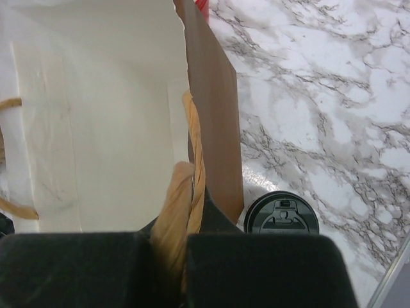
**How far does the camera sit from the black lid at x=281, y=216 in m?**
0.300 m

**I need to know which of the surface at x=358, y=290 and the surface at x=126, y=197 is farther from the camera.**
The surface at x=358, y=290

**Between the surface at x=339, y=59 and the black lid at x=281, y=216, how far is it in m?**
0.308 m

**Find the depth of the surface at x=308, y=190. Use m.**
0.417 m

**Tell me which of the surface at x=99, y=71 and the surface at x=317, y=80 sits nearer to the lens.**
The surface at x=99, y=71

